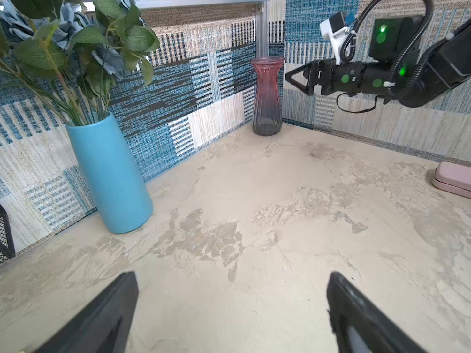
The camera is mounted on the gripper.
the blue vase at (106, 161) lateral offset from the gripper axis: left 20.3 cm
approach-axis distance from the fingertips to the blue vase at (106, 161): 26.5 cm
